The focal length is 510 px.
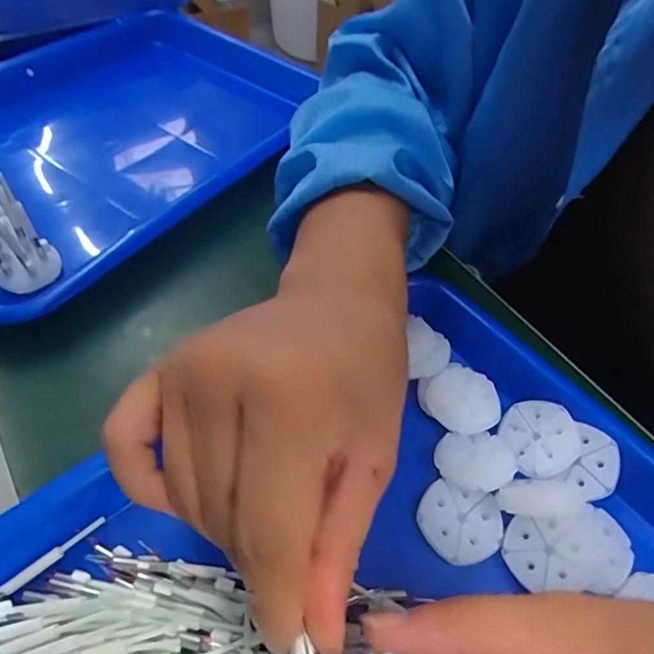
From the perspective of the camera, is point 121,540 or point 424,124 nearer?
point 121,540

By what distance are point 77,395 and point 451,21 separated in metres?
0.295

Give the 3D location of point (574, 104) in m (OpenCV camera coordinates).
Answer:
(0.127, -0.114, 0.264)

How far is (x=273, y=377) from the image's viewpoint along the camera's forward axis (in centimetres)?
14.8

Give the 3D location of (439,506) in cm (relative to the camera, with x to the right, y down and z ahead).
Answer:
(5.4, 8.7, 24.8)

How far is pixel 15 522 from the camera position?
22.1cm

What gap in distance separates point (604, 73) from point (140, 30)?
0.464 metres

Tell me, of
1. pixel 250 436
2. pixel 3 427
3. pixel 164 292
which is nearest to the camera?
pixel 250 436

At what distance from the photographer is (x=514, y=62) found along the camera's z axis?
261 millimetres

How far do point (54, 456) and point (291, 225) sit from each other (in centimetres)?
17.5

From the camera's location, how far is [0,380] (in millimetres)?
285

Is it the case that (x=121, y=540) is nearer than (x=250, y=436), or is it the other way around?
(x=250, y=436)

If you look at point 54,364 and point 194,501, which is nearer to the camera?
point 194,501

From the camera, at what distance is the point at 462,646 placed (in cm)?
14.8

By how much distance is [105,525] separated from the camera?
0.234 meters

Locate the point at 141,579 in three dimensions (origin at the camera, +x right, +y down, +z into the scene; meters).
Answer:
(-0.079, 0.108, 0.220)

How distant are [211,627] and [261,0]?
2.492 metres

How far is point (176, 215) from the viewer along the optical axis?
0.361 meters

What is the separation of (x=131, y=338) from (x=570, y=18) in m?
0.286

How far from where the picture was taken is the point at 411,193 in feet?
0.903

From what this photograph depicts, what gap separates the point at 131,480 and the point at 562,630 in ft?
0.478

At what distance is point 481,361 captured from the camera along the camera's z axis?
312 mm

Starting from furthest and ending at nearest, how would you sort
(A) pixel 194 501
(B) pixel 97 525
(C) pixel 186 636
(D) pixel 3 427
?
1. (D) pixel 3 427
2. (B) pixel 97 525
3. (C) pixel 186 636
4. (A) pixel 194 501
